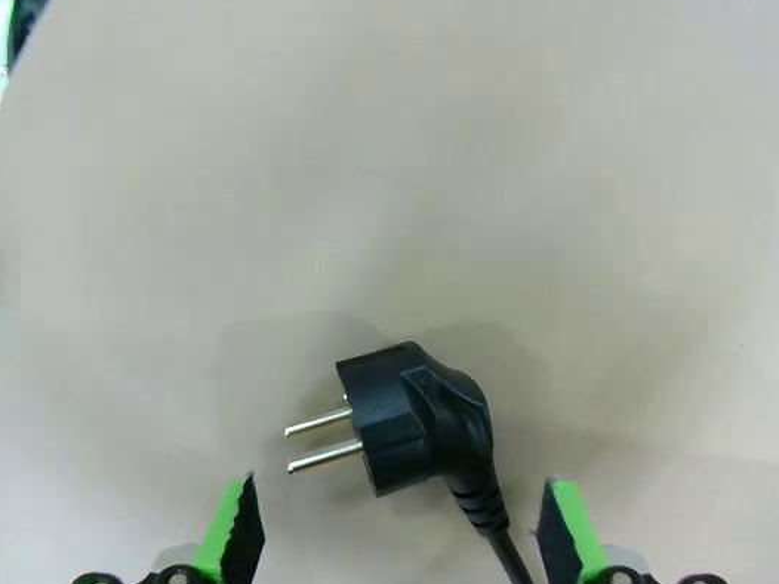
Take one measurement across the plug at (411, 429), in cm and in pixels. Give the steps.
Actual size ~ 3.6 cm
Opposite edges: (392, 491), (434, 358)
Apparent size = sqrt((434 - 392)**2 + (491 - 358)**2) = 139 px
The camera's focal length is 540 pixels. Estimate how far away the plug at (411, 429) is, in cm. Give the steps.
Depth = focal length * actual size / apparent size = 540 * 3.6 / 139 = 14.0 cm
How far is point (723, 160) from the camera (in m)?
0.127
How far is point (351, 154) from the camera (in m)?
0.134
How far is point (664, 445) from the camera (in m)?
0.154
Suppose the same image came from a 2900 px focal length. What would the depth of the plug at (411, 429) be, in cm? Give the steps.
Depth = focal length * actual size / apparent size = 2900 * 3.6 / 139 = 75.1 cm
